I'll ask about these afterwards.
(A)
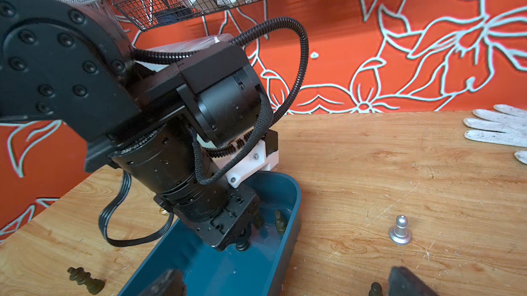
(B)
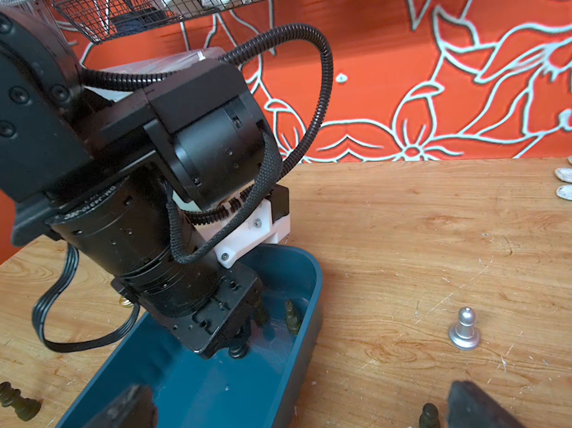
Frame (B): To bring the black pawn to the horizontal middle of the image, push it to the left.
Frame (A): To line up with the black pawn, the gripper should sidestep right.
